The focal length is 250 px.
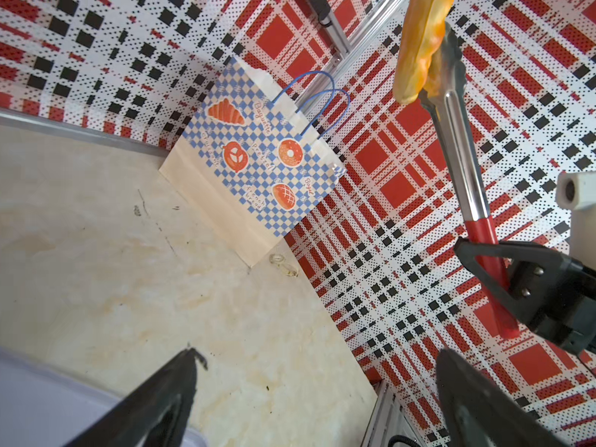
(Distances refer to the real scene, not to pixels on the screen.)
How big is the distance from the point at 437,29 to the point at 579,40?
1.901 feet

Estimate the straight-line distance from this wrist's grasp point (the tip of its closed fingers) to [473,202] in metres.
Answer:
0.224

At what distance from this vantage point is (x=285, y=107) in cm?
58.4

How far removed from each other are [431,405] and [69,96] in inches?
39.60

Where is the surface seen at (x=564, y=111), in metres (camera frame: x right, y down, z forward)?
(0.555, -0.217, 0.475)

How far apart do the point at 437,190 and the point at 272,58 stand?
50.4 cm

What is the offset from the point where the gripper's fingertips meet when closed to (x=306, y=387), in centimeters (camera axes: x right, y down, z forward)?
(1.2, 24.7, 39.4)

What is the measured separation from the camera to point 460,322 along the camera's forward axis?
0.588m

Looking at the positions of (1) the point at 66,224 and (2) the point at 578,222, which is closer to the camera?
(2) the point at 578,222

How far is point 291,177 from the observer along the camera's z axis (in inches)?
18.71

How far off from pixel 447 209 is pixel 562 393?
43.2 cm

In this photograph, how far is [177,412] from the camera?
0.294 ft

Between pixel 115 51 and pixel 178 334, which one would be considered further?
pixel 115 51

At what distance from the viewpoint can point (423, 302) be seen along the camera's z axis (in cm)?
62.9

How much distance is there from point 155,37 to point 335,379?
0.723 m

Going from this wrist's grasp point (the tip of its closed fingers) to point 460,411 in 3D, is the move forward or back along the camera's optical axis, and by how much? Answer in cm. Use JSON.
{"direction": "back", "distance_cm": 1.7}

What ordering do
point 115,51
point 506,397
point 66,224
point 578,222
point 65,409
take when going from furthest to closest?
point 115,51, point 66,224, point 65,409, point 578,222, point 506,397

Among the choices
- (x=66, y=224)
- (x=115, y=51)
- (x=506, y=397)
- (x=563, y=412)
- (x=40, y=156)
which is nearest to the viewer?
(x=506, y=397)

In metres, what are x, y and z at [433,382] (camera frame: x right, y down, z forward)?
(0.350, 0.383, 0.624)

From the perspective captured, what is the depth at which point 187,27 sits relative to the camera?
1.550 ft

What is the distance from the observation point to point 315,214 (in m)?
0.775

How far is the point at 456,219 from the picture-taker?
58.4 cm

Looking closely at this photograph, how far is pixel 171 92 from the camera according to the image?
561 millimetres

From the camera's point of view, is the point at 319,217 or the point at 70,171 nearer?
the point at 70,171

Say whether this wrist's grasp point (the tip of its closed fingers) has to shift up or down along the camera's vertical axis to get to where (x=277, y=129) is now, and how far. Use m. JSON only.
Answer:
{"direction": "up", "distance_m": 0.207}

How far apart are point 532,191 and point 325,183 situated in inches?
18.12

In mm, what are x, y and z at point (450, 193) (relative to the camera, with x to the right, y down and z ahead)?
(376, -69, 589)
